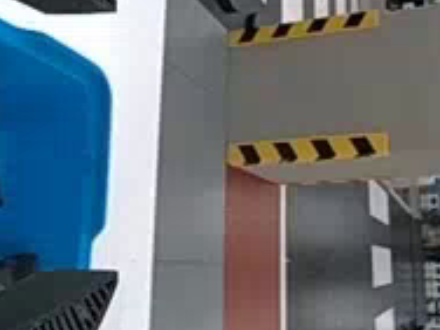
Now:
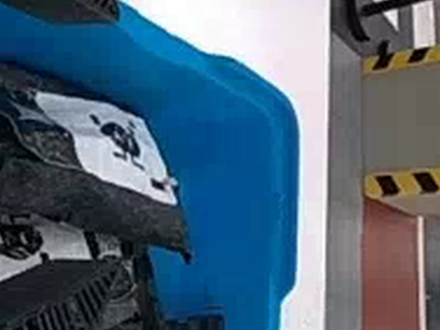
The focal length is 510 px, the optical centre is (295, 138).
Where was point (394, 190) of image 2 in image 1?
[255, 159]
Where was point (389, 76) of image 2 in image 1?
[253, 50]
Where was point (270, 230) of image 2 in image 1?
[82, 182]
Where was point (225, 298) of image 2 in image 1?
[41, 240]
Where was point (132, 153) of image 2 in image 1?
out of view
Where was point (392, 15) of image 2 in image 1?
out of view
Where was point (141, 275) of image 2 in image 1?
out of view
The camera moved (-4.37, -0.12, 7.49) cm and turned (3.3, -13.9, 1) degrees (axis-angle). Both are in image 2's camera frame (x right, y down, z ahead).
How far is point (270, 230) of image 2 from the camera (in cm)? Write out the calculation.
Same point in image 1: (82, 182)
Lens distortion: small
With the camera's turn undone = (82, 182) rotated by (-3.3, 13.9, -1) degrees = (216, 210)
Disparity in x = 216 − 270 = -54 px
Pixels from centre = 216 − 295 = -79 px
Depth = (focal length × move right − pixels from centre × move ahead) / disparity = (510 × (-4.37) − (-79) × 7.49) / (-54) = (-2228.7 − (-591.71)) / (-54) = -1636.99 / (-54) = 30.3 cm
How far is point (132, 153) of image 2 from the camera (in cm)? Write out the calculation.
Same point in image 1: out of view, so can't triangulate
Depth by eye ≈ 23.3 cm
